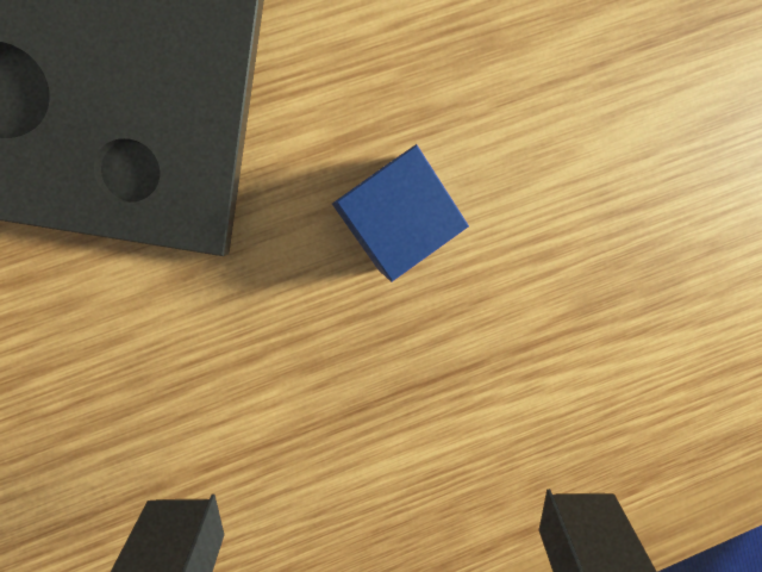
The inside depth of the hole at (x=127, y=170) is 0.5 cm.
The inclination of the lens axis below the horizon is 78°.
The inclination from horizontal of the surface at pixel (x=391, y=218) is 0°.
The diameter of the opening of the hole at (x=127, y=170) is 1.8 cm.
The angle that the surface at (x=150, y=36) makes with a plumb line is 90°.
